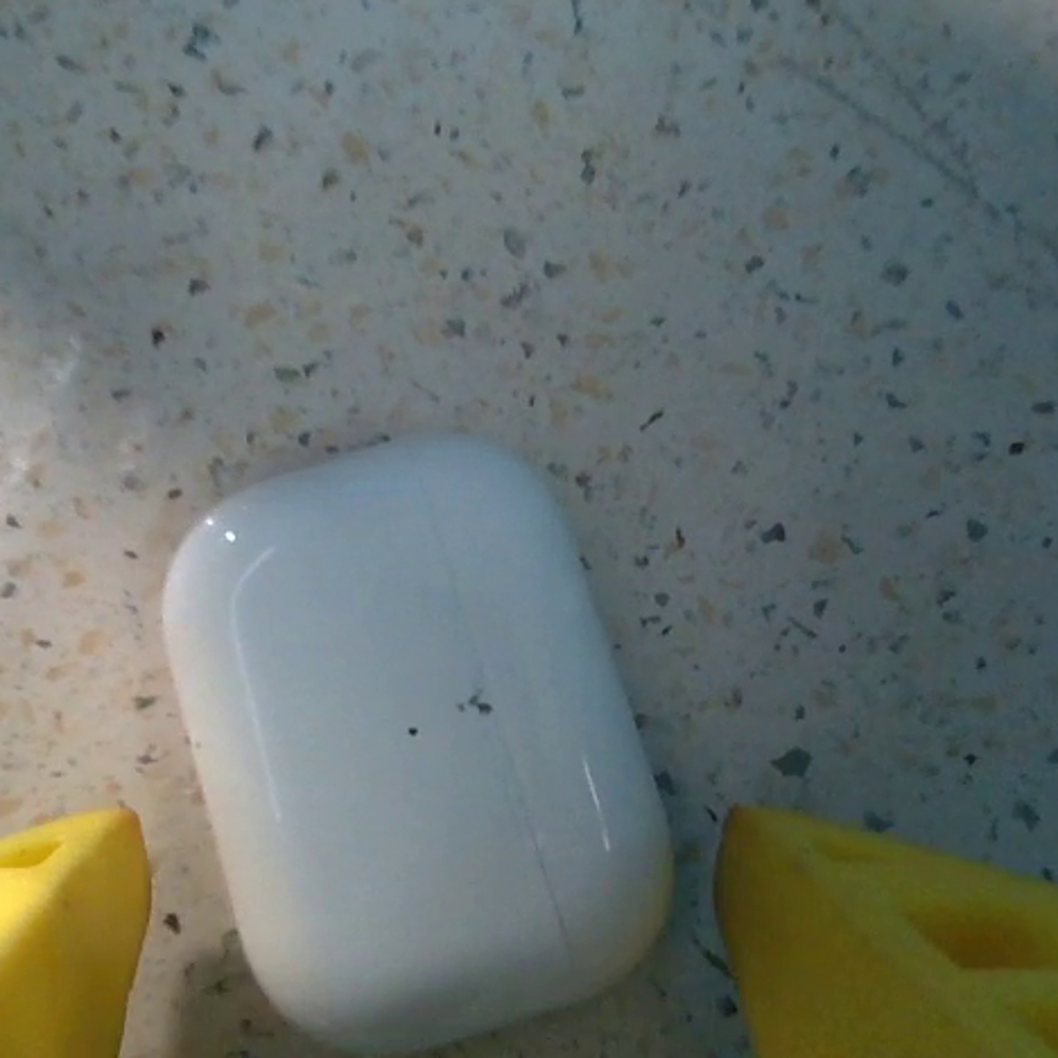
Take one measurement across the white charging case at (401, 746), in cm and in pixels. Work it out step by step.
Physical span ≈ 4.6 cm
Endpoints: (209, 809), (618, 677)
Apparent span = sqrt((618 - 209)^2 + (809 - 677)^2) = 430 px
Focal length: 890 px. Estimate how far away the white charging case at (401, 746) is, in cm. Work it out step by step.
Depth = focal length * physical span / apparent span = 890 * 4.6 / 430 = 9.5 cm
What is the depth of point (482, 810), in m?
0.091
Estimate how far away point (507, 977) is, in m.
0.089
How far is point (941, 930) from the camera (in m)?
0.071
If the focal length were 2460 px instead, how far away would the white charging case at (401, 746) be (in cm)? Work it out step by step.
Depth = focal length * physical span / apparent span = 2460 * 4.6 / 430 = 26.3 cm
